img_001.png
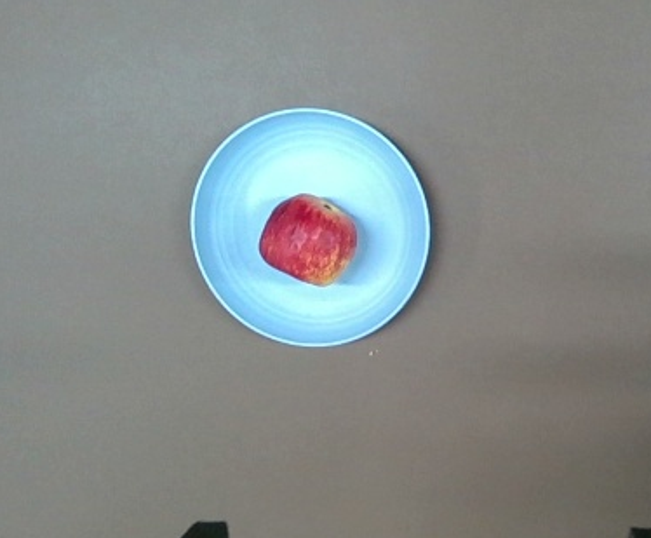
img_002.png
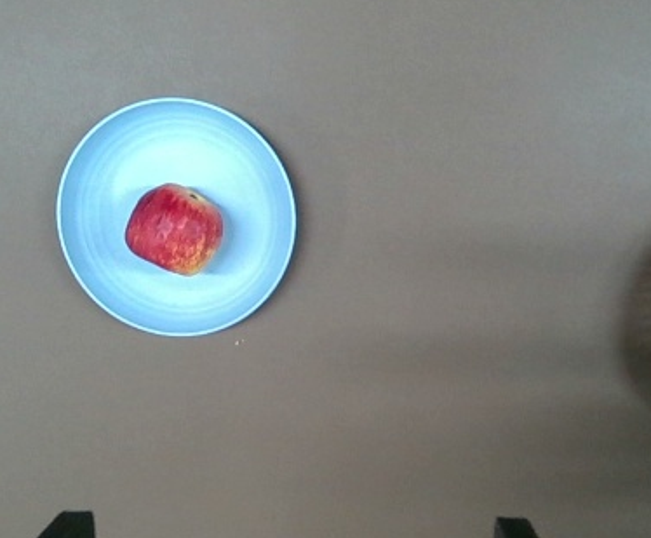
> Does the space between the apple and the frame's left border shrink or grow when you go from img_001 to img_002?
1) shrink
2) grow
1) shrink
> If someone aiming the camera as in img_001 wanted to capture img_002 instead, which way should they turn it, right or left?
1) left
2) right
2) right
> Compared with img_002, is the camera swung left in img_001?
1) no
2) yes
2) yes
